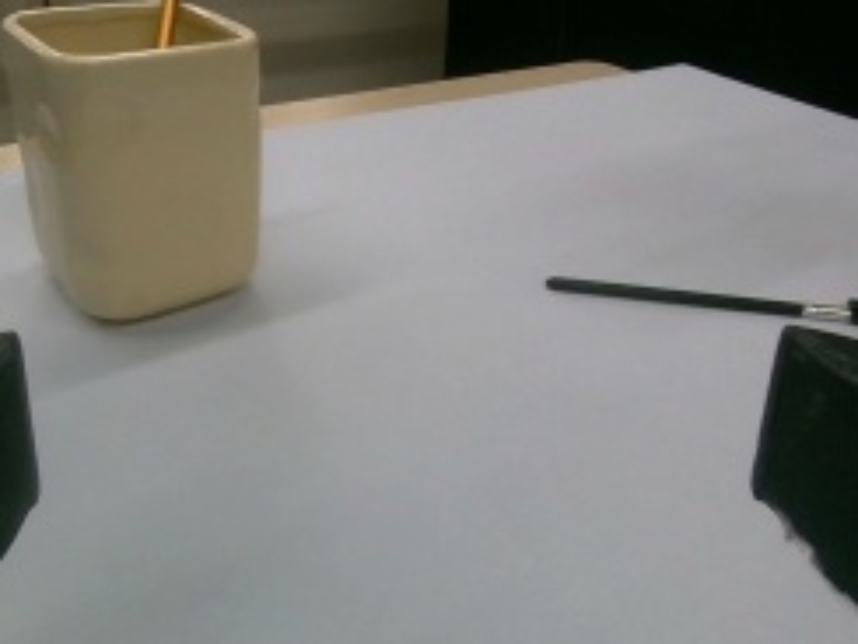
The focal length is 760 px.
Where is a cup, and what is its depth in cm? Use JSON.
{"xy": [138, 159], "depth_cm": 27.4}
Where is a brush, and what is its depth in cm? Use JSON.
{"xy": [733, 306], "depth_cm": 34.4}
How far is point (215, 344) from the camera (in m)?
0.307
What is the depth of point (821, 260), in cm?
38.8
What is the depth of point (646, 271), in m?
0.371
